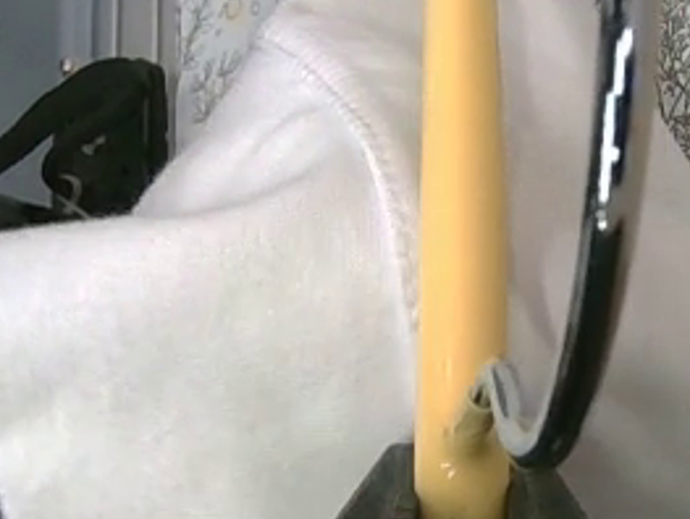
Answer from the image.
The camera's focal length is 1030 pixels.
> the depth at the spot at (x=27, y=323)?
Approx. 0.155 m
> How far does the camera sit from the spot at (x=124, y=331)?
Approx. 0.155 m
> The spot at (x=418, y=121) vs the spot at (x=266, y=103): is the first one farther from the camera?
No
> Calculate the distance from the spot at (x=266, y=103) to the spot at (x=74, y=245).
Approx. 0.043 m
